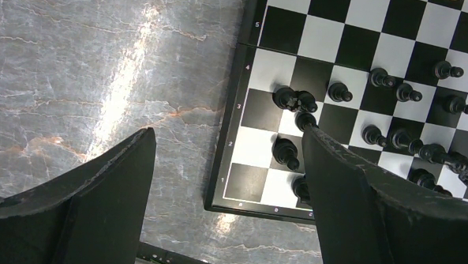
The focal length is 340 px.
To be level with the board at <323, 33>, the gripper must still advance 5 inches.
The arm's lateral step to align the jaws with the board at <323, 33> is 3 inches right.
